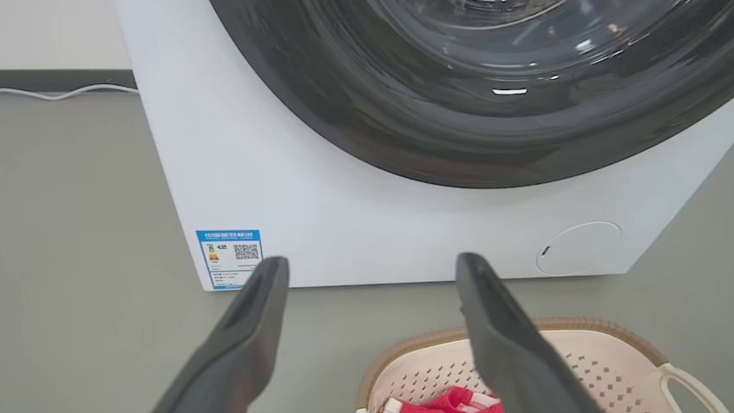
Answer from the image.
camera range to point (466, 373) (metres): 0.404
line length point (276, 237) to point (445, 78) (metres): 0.238
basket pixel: (631, 373)
